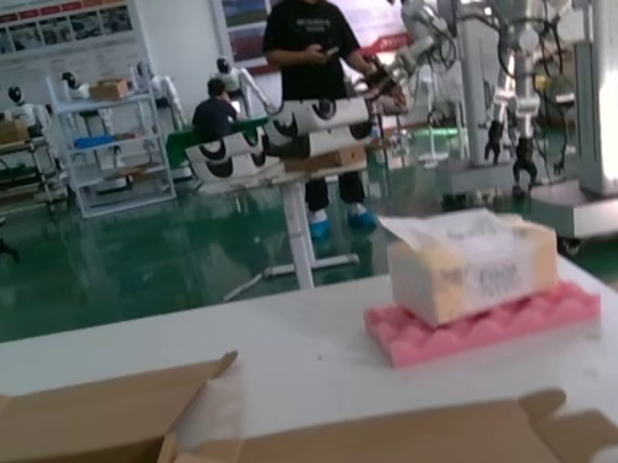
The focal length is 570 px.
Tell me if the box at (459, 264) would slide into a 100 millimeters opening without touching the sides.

No

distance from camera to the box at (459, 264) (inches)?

21.8 inches

